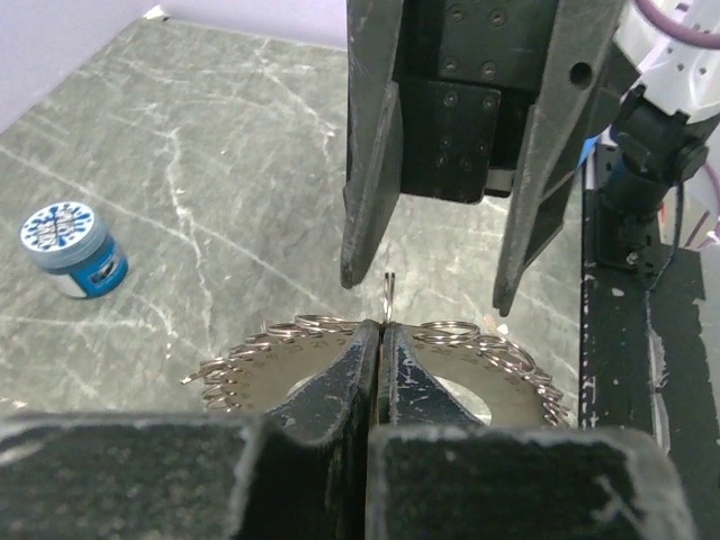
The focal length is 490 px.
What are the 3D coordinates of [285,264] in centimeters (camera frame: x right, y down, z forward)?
(-7.5, -0.5, 50.3)

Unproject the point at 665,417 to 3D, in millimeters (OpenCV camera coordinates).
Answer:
(260, 126, 389)

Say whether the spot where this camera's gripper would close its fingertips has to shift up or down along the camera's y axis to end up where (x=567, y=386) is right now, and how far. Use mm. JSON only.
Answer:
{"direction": "down", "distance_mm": 85}

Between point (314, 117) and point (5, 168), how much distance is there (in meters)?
0.363

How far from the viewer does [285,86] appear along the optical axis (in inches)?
27.20

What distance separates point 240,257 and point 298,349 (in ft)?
1.120

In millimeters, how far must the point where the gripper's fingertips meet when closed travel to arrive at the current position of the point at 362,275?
20

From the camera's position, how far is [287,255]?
510 mm

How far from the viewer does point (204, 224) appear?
21.22 inches

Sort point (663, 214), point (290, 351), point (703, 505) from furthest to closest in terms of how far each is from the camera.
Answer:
1. point (663, 214)
2. point (703, 505)
3. point (290, 351)

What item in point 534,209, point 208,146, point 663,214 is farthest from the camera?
point 208,146

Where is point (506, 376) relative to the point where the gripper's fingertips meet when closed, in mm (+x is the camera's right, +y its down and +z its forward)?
(42, 18, 12)

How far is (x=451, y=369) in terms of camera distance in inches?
6.36

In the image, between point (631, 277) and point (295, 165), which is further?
point (295, 165)

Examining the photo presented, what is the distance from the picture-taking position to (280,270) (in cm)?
49.9

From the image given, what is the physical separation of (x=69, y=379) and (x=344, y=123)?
0.419 metres

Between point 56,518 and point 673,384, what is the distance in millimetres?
488

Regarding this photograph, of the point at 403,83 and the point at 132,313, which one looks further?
the point at 132,313

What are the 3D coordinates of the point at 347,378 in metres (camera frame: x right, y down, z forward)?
(-0.002, 0.021, 0.097)

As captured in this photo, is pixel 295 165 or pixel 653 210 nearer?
pixel 653 210

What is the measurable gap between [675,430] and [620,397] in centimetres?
4.9

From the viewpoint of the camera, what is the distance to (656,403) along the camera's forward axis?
1.306 feet

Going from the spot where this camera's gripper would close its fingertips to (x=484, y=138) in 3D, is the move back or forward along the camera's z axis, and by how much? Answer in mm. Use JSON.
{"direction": "forward", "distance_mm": 42}

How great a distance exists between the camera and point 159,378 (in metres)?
0.433

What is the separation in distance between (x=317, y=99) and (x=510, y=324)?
0.410 meters

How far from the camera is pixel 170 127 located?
63.8 cm

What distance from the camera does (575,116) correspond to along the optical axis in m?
0.148
